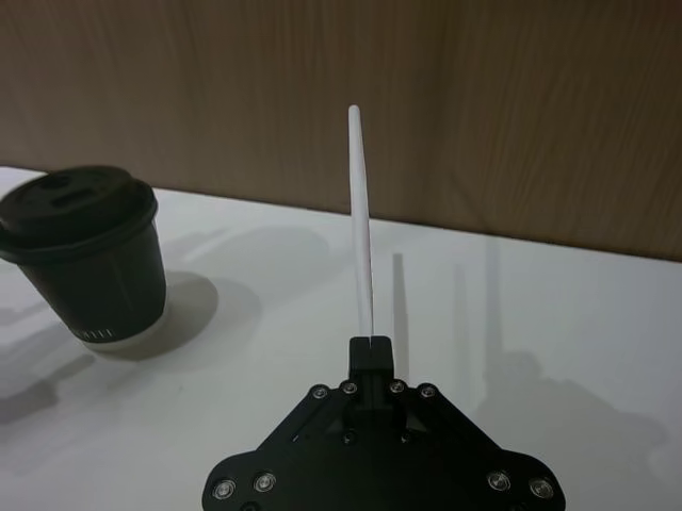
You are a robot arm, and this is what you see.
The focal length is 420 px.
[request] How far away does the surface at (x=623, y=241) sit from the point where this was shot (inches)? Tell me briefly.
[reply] The depth is 14.4 in.
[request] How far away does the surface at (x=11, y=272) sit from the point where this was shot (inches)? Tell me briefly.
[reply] The depth is 12.3 in.
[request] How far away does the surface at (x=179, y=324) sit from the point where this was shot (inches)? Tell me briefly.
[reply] The depth is 10.8 in.
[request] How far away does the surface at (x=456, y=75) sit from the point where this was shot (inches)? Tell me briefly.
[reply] The depth is 12.4 in.
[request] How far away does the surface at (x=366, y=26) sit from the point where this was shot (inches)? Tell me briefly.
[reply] The depth is 12.2 in.
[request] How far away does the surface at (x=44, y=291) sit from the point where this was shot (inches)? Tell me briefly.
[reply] The depth is 9.3 in.
